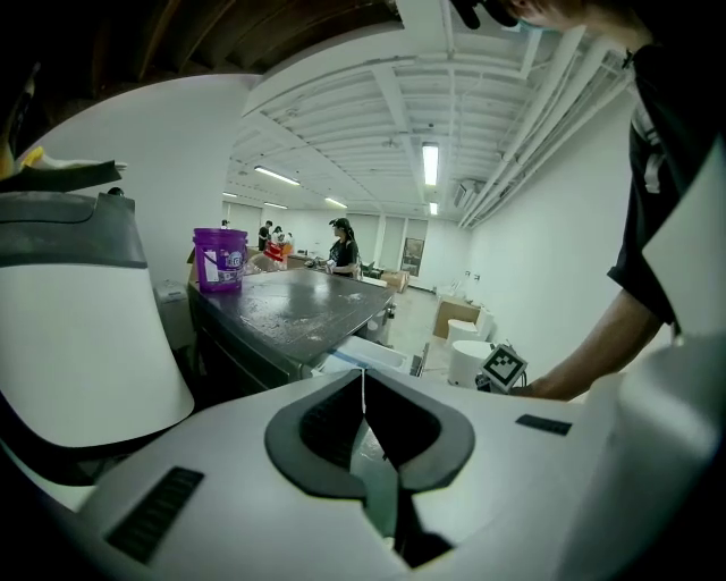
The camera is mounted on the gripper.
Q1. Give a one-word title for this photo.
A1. Workroom

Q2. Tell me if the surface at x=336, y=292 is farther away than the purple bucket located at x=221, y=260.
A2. Yep.

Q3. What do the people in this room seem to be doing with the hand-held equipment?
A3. Probably recording gripper demonstrations

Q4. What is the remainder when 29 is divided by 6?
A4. 5

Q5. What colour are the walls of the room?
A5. The walls are white.

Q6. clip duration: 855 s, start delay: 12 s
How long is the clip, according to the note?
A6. 855 s

